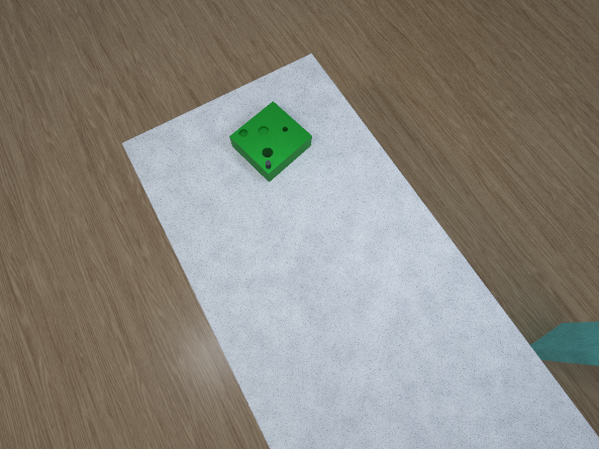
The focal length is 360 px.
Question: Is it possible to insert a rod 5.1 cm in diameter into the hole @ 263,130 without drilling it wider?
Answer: Nope.

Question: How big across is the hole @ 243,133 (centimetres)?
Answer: 2.4 cm.

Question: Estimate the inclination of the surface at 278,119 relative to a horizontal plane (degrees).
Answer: 0 degrees.

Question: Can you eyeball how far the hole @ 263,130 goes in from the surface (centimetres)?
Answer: 1.1 cm.

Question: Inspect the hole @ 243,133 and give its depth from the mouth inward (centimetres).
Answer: 1.3 cm.

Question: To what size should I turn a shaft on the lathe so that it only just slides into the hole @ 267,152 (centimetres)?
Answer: 2.9 cm.

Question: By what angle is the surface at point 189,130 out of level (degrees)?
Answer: 0 degrees.

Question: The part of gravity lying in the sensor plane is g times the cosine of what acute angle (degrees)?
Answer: 73 degrees.

